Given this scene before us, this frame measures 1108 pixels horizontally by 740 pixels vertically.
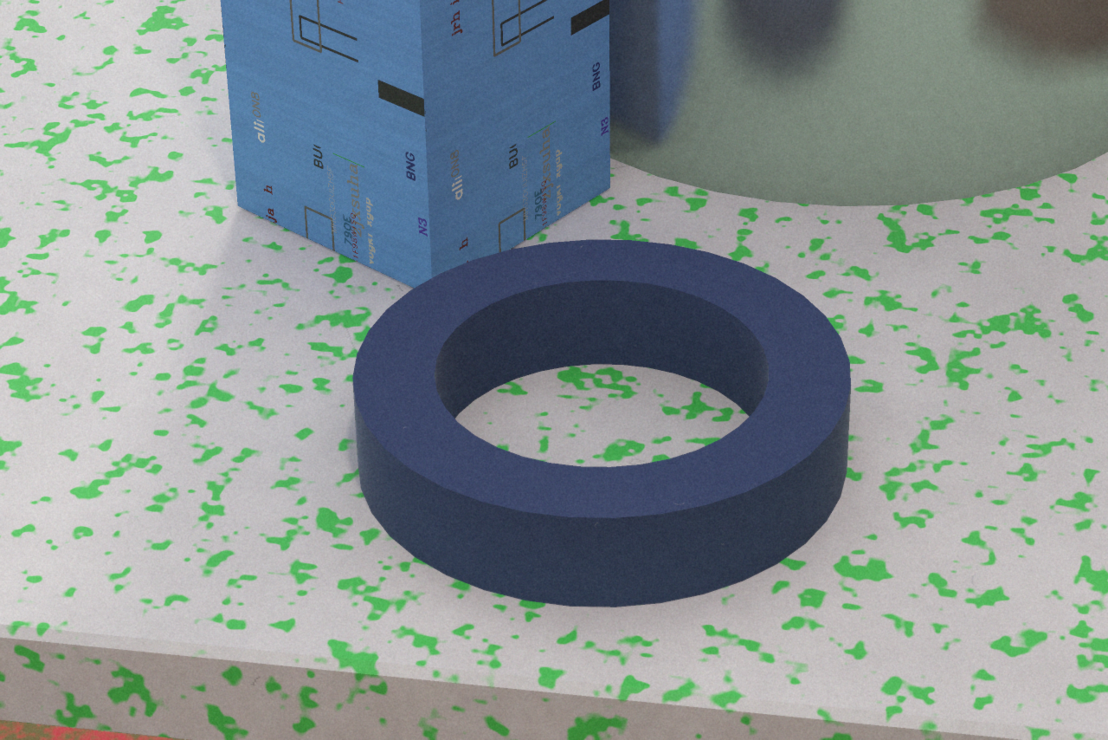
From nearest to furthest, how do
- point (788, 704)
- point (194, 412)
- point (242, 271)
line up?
point (788, 704)
point (194, 412)
point (242, 271)

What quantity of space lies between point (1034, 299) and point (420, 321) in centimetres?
15.9

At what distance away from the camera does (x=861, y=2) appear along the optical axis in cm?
76.0

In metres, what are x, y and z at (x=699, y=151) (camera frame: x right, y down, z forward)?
(0.038, -0.057, 0.798)

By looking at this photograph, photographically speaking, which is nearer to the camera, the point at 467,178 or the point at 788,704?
the point at 788,704

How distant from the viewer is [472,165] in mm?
753

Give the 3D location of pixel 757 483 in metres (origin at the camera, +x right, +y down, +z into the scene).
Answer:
(0.044, 0.024, 0.653)

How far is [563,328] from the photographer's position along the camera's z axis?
28.67 inches

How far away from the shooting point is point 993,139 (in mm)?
790

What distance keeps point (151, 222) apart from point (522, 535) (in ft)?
0.622

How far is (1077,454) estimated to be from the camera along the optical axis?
27.61 inches

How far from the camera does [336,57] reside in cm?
74.4

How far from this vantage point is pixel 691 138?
79.7 cm

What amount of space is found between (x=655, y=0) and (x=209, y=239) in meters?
0.130

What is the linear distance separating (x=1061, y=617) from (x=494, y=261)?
16.6 centimetres

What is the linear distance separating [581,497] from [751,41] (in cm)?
17.2

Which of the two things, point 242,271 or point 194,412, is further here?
point 242,271

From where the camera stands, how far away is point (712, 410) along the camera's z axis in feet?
2.356

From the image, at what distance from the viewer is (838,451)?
26.69 inches

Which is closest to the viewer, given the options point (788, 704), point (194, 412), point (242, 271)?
point (788, 704)

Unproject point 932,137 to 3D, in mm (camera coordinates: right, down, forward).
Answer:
(98, -60, 785)

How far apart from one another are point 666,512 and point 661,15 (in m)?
0.182
